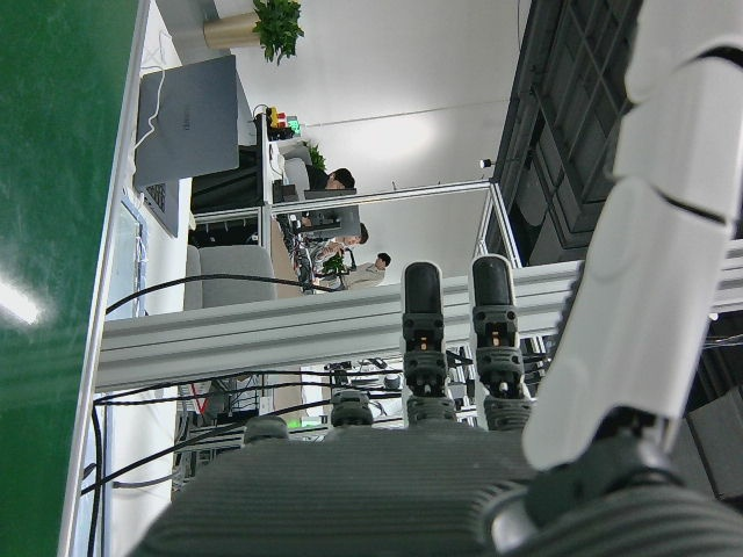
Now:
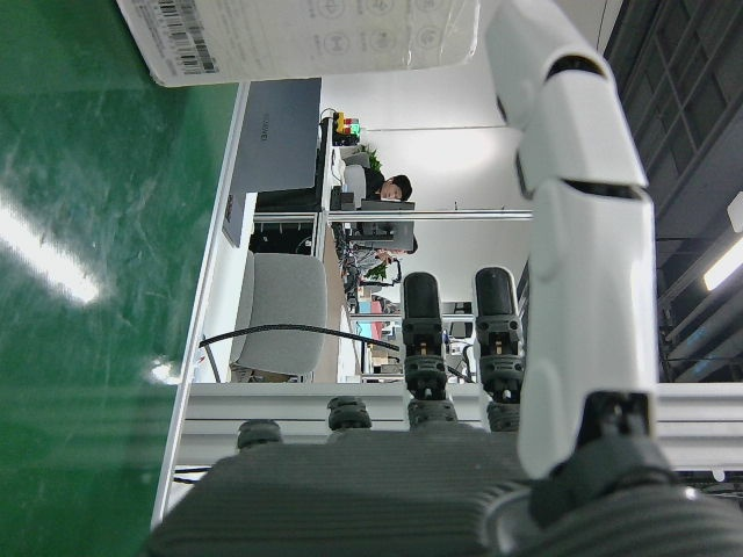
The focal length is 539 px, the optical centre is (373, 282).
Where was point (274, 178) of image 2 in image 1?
[202, 163]
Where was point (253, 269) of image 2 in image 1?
[199, 264]
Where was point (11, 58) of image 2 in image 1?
out of view
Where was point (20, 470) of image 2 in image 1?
out of view
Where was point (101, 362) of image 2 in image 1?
[18, 244]
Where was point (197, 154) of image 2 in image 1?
[92, 106]
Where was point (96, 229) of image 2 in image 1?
out of view
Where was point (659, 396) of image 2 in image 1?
[517, 281]
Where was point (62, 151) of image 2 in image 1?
out of view
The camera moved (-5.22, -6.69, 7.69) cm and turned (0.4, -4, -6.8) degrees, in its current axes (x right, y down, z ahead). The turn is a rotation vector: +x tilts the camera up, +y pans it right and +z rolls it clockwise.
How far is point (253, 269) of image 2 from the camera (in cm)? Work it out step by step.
Same point in image 1: (199, 264)
Lens distortion: small
Corrected for the turn = (199, 264) rotated by (-0.4, 4, 6.8) degrees = (243, 250)
Disparity in y = 250 - 269 = -19 px
Pixels from centre = 250 - 282 = -32 px
Depth = (focal length · move down - pixels from centre · move ahead) / disparity = (539 · (-6.69) - (-32) · 7.69) / (-19) = (-3605.91 - (-246.08)) / (-19) = -3359.83 / (-19) = 176.8 cm
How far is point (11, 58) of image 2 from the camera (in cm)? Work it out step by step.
Same point in image 1: out of view, so can't triangulate
Depth ≈ 15.0 cm
